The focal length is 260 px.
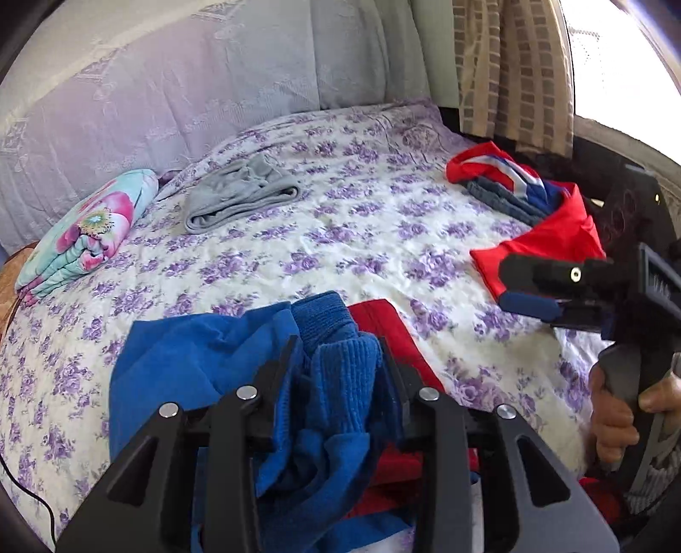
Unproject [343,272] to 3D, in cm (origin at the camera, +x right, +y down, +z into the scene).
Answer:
(0.7, -0.9, 28.4)

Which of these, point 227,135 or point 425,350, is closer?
point 425,350

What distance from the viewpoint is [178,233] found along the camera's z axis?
1.461 feet

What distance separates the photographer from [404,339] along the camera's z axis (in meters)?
0.181

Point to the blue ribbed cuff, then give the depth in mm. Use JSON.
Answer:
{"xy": [345, 374], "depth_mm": 90}

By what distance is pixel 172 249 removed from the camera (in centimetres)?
40.1

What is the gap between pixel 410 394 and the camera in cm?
7.6

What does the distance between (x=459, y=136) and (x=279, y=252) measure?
2.155 feet

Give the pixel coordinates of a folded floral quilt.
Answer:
(85, 230)

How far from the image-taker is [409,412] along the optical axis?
0.069 m

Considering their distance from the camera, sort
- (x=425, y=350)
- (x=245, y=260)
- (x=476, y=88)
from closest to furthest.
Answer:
1. (x=425, y=350)
2. (x=245, y=260)
3. (x=476, y=88)

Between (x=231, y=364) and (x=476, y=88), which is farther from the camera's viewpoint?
(x=476, y=88)

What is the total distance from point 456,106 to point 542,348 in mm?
918

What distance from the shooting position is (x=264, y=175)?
0.501m

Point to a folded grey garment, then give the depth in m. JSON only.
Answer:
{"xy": [238, 200], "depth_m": 0.456}

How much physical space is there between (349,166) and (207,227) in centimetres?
38.2

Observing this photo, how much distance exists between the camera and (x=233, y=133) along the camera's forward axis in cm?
67.8

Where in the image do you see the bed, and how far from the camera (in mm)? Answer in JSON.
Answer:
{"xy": [362, 238], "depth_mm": 352}

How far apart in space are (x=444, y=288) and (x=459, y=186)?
1.113 ft

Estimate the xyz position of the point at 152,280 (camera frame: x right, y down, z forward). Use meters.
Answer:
(-0.280, 0.000, 0.327)

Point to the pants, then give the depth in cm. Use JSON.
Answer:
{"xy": [204, 366], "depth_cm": 13.9}

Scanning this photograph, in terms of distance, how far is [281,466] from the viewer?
8.0cm
